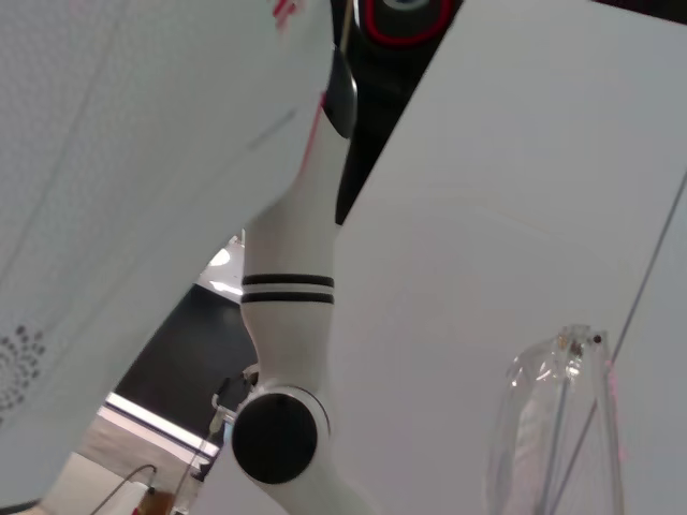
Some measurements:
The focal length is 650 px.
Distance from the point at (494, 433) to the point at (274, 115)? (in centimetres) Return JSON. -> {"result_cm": 57.4}
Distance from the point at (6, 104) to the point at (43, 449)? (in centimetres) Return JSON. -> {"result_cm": 15.0}
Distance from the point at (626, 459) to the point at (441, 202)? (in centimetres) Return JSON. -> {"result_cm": 37.9}
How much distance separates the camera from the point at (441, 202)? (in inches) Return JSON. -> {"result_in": 34.1}
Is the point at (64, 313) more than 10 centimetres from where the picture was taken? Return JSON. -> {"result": true}
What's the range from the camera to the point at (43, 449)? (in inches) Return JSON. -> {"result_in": 10.5}
